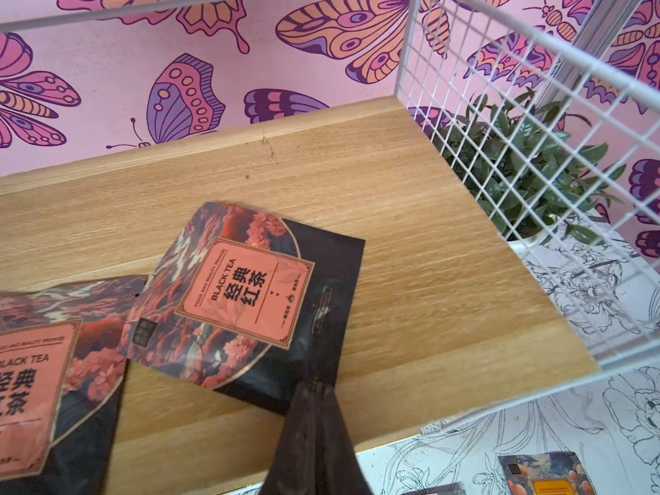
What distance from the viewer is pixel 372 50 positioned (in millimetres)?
406

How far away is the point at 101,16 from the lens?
0.991 ft

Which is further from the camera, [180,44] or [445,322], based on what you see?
[180,44]

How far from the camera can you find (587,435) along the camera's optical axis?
1.013 ft

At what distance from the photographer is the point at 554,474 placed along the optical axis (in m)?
0.29

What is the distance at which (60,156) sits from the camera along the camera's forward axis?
414mm

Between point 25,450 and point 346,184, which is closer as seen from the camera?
point 25,450

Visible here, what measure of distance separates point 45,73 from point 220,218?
40.7cm

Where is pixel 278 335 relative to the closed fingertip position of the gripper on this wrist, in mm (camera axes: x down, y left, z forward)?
(-17, 15, 11)

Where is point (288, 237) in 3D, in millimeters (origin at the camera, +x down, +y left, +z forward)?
(-5, 21, 135)

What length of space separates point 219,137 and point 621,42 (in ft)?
1.98

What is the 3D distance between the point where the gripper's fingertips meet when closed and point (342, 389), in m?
0.01

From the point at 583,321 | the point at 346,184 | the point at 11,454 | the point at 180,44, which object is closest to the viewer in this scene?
the point at 11,454

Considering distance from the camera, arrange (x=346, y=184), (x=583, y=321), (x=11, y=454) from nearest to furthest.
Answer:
(x=11, y=454) → (x=346, y=184) → (x=583, y=321)

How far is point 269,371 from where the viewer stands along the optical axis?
0.330 feet

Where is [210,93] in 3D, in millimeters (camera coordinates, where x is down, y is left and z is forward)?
(-214, 177, 399)

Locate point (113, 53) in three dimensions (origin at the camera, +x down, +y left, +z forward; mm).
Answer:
(-231, 275, 334)

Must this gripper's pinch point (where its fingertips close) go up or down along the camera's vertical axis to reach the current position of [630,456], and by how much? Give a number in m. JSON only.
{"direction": "down", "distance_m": 0.148}

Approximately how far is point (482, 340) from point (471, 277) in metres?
0.03

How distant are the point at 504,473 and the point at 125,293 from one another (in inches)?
14.54

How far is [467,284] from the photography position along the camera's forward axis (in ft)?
0.40

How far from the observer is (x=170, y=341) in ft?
0.34

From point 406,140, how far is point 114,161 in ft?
0.65

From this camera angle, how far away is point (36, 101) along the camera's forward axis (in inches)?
13.84

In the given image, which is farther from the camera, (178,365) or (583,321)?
(583,321)

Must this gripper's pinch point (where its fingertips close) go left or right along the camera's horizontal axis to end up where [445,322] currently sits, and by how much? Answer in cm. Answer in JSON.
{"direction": "right", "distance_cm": 5.0}

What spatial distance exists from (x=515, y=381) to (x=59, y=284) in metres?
0.20
